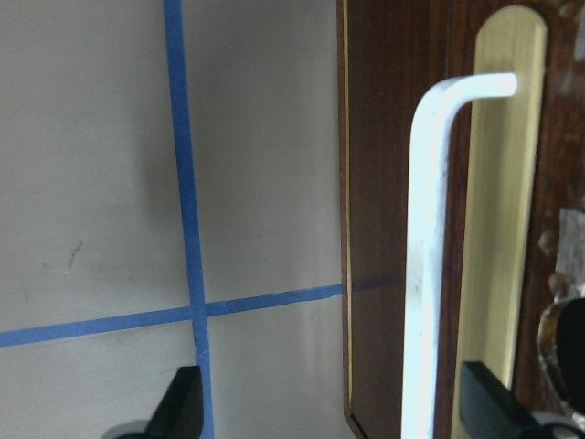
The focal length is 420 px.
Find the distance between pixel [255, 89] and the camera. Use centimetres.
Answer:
I'd estimate 27.1 cm.
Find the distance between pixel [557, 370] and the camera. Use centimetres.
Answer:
I'd estimate 13.9 cm.
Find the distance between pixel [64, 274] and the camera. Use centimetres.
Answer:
I'd estimate 26.3 cm.
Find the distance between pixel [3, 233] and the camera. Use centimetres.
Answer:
I'd estimate 24.8 cm.
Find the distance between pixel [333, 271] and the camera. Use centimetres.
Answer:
I'd estimate 31.9 cm.
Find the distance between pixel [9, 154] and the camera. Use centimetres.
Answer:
I'd estimate 23.9 cm.
